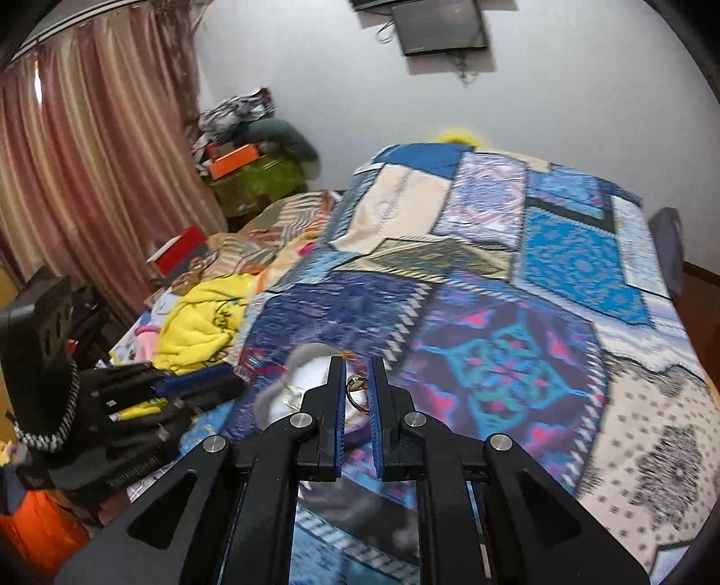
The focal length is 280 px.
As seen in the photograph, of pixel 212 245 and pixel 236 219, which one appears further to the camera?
pixel 236 219

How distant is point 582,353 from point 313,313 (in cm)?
28.8

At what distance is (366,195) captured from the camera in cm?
56.7

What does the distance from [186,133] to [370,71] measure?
134.9 cm

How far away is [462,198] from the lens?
52.9 cm

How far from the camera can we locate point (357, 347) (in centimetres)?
27.0

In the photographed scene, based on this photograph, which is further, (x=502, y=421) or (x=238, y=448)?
(x=502, y=421)

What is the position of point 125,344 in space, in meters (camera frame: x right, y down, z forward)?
(-0.796, 0.168, 0.734)

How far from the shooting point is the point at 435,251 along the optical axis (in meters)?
0.397

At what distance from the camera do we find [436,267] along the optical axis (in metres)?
0.325

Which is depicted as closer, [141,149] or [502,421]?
[502,421]

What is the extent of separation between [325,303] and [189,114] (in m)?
2.067

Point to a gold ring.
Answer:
(355,386)

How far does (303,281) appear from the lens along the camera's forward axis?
37.3 centimetres

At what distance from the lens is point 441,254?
372 mm

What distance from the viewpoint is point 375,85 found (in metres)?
1.092

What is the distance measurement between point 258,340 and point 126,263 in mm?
1571

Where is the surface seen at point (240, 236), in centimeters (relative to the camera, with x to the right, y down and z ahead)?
(-40.1, -22.5, 94.5)
